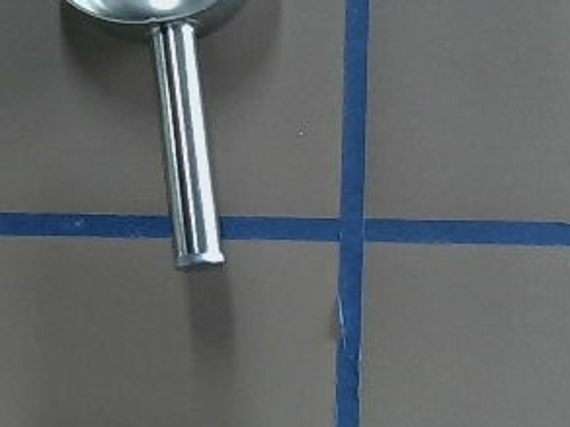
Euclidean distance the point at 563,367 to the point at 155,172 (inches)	7.5
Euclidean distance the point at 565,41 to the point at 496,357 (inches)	5.3
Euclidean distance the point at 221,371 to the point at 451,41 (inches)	6.7
